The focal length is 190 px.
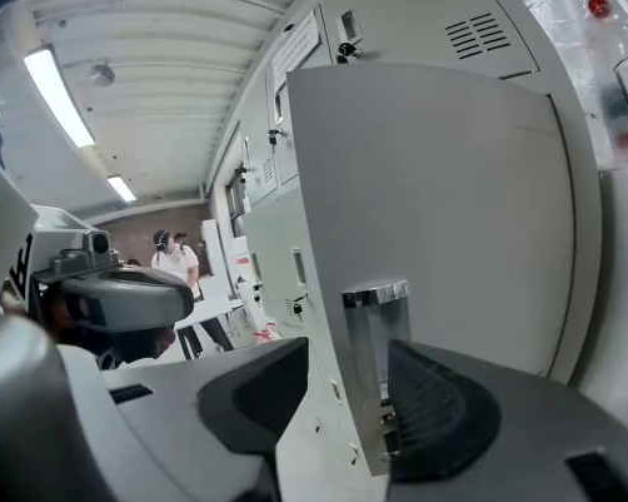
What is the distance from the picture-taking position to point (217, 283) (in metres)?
3.848

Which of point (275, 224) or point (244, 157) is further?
point (244, 157)

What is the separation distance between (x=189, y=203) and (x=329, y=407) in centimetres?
494.3

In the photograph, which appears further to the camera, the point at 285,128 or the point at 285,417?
the point at 285,128

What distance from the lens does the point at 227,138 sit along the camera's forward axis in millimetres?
2286

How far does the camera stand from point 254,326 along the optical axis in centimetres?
201.3

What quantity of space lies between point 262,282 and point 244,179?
40.4 cm

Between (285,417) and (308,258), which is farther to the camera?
(308,258)

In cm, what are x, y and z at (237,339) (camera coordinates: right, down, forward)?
(-109.6, 122.3, 248.2)

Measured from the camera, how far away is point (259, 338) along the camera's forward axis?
61.65 inches

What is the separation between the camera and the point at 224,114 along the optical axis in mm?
2044

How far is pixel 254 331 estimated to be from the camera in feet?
6.717

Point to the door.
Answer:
[445,204]

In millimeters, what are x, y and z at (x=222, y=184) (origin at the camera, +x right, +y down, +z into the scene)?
(-1986, -1384, 3819)

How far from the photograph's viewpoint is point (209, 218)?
4.402 m

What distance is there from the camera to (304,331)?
23.25 inches

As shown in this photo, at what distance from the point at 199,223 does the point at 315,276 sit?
478.9 centimetres

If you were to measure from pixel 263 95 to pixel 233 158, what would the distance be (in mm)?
2639
